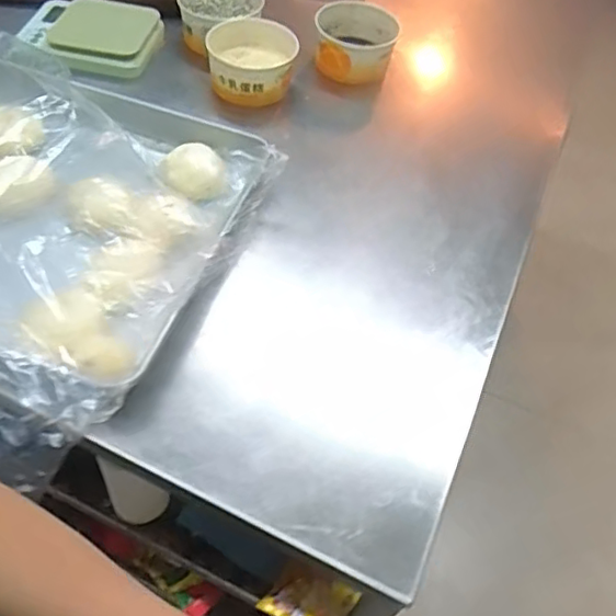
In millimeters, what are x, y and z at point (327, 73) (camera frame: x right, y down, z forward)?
(29, -357, 995)

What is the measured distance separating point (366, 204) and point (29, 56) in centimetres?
50.3

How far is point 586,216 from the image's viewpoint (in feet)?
6.715

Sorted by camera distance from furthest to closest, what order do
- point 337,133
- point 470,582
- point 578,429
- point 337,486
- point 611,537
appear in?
point 578,429 → point 611,537 → point 470,582 → point 337,133 → point 337,486

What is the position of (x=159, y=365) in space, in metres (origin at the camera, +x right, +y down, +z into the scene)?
(-0.149, 0.058, 0.658)

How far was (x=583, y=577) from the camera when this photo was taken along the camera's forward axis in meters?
1.386

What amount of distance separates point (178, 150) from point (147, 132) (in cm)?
6.5

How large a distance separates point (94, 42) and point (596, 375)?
144.3 centimetres

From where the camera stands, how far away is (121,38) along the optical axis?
3.195 feet

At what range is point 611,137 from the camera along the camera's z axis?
2.240 meters

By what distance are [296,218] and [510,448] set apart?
0.924 m

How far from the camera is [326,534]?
585 millimetres

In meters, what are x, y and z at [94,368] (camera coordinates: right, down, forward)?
(-0.201, 0.057, 0.616)

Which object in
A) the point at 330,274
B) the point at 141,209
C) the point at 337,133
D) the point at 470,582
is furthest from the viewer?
the point at 470,582

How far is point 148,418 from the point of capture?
25.47 inches

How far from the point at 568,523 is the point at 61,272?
124.8 centimetres

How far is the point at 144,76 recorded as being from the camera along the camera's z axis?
99.7cm

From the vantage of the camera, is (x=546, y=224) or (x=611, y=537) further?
(x=546, y=224)

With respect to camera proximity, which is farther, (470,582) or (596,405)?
(596,405)

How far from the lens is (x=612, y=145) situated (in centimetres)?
222.6

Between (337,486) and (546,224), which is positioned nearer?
(337,486)

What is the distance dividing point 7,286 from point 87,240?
0.292 feet

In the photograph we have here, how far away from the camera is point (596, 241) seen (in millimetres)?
2014
